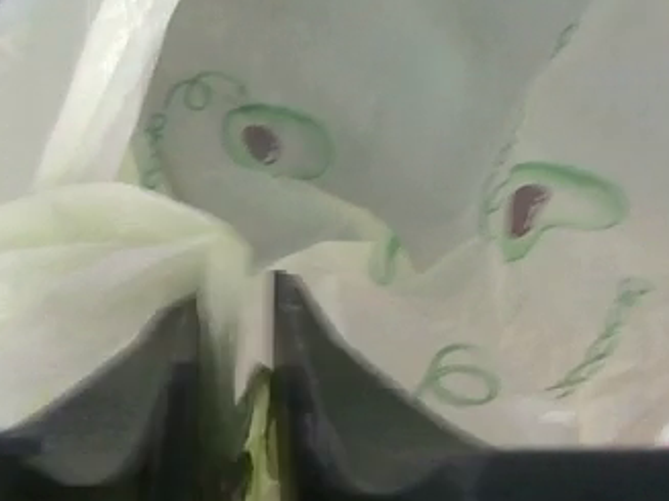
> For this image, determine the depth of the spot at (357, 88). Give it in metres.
0.395
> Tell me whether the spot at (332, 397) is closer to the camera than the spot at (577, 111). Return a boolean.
True
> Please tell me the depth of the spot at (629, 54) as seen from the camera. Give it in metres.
0.319
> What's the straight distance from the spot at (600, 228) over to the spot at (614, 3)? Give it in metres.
0.109
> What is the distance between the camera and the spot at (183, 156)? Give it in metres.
0.389
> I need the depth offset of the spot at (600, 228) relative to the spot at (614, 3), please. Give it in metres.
-0.049
